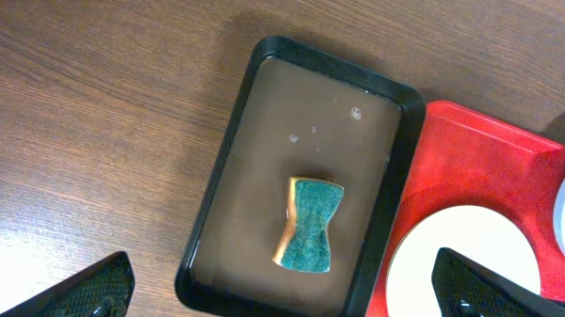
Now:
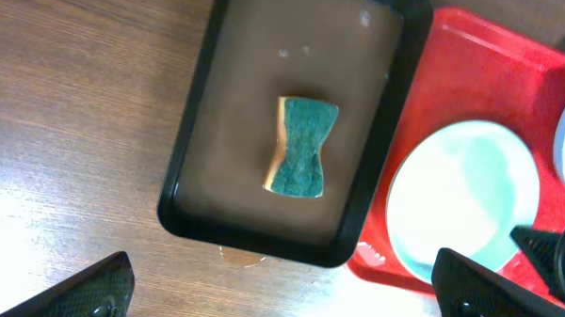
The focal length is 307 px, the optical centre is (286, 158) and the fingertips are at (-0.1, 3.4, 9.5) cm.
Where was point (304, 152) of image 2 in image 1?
[312, 229]
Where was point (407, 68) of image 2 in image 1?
[406, 151]
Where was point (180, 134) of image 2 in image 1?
[200, 210]
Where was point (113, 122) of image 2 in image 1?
[140, 197]
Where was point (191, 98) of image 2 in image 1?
[213, 176]
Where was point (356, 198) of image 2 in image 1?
[362, 272]
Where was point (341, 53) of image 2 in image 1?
[346, 138]
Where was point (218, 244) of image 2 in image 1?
out of view
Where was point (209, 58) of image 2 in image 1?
[231, 140]
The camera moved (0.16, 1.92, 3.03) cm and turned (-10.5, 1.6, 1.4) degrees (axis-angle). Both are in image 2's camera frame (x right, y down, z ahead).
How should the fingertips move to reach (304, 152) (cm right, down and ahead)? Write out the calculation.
In image 1: (312, 229)
Lens distortion: small
With the camera's turn undone = (312, 229) rotated by (10.5, -1.6, -1.4) degrees = (304, 171)
Shift in y = 171 - 152 = 19 px
Pixels from centre = 171 - 158 = 13 px
Depth = (focal length * move down - pixels from centre * move ahead) / shift = (307 * 1.92 - 13 * 3.03) / 19 = (589.44 - 39.39) / 19 = 550.05 / 19 = 28.9 cm
Right of the camera = (x - centre x) * depth / focal length = (304 - 286) * 28.9 / 307 = 1.7 cm
Down from the camera = (y - centre y) * depth / focal length = (152 - 158) * 28.9 / 307 = -0.6 cm
Offset = (right, down, depth) - fingertips = (1.7, -0.6, 28.9) - (-0.1, 3.4, 9.5) = (1.8, -4.0, 19.4) cm
Between the fingers? no
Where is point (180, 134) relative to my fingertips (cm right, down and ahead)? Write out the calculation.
In image 1: (200, 210)
Lens distortion: small
With the camera's turn undone = (200, 210) rotated by (10.5, -1.6, -1.4) degrees = (193, 156)
Shift in y = 156 - 134 = 22 px
Pixels from centre = 156 - 158 = -2 px
Depth = (focal length * move down - pixels from centre * move ahead) / shift = (307 * 1.92 - (-2) * 3.03) / 22 = (589.44 - (-6.06)) / 22 = 595.5 / 22 = 27.1 cm
Right of the camera = (x - centre x) * depth / focal length = (180 - 286) * 27.1 / 307 = -9.4 cm
Down from the camera = (y - centre y) * depth / focal length = (134 - 158) * 27.1 / 307 = -2.1 cm
Offset = (right, down, depth) - fingertips = (-9.4, -2.1, 27.1) - (-0.1, 3.4, 9.5) = (-9.3, -5.5, 17.6) cm
Between the fingers? no
